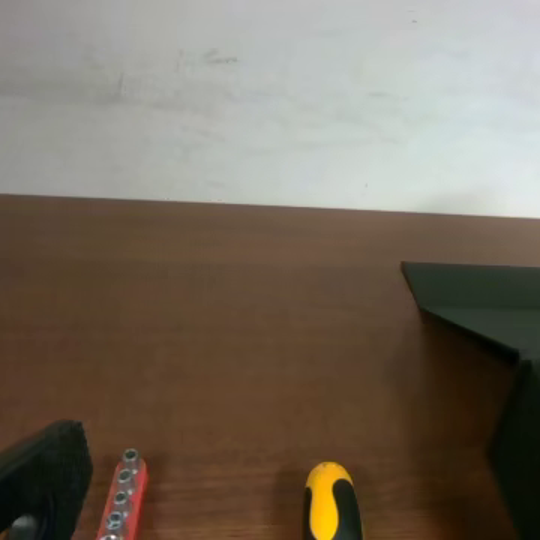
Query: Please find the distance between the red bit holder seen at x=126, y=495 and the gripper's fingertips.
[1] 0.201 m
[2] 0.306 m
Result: 1
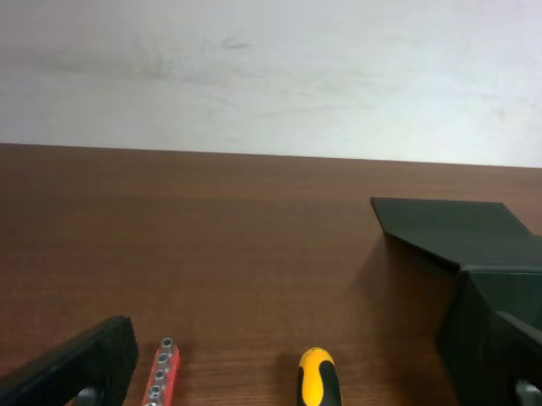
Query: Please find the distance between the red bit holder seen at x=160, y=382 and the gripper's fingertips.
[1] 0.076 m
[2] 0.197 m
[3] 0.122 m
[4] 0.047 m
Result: 2
